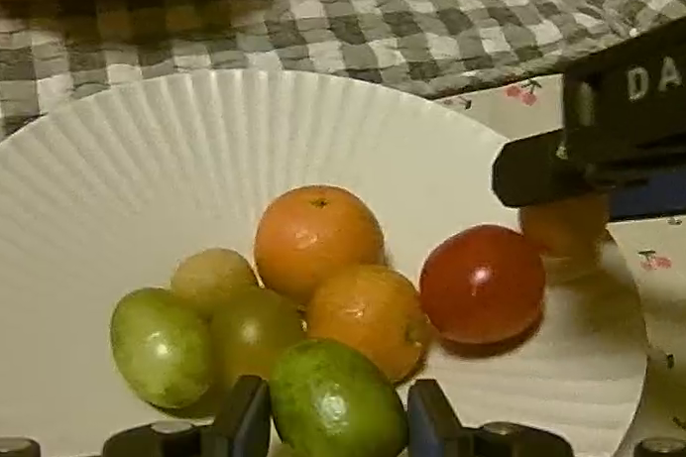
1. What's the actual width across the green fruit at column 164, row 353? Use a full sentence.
The breadth of the green fruit at column 164, row 353 is about 25 millimetres.
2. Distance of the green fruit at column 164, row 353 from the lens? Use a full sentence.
In this image, the depth of the green fruit at column 164, row 353 is roughly 178 millimetres.
